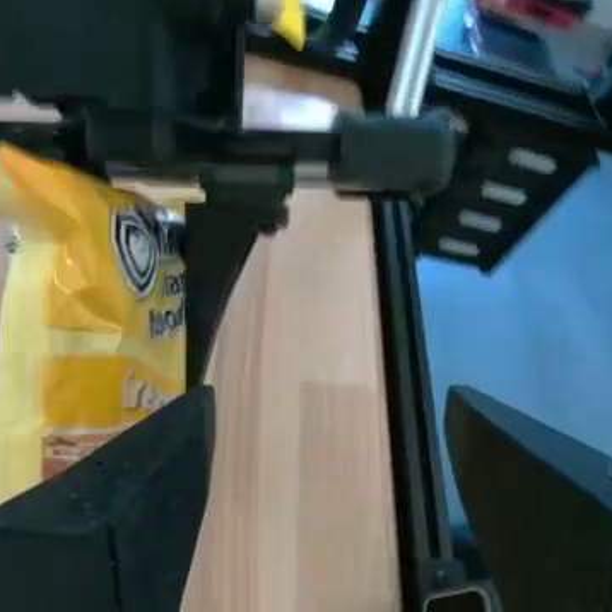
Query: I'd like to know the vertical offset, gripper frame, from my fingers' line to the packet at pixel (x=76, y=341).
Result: 0.7 centimetres up
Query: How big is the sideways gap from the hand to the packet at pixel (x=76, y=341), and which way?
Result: 5.5 centimetres to the left
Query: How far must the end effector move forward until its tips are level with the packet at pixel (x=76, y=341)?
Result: about 1.6 centimetres
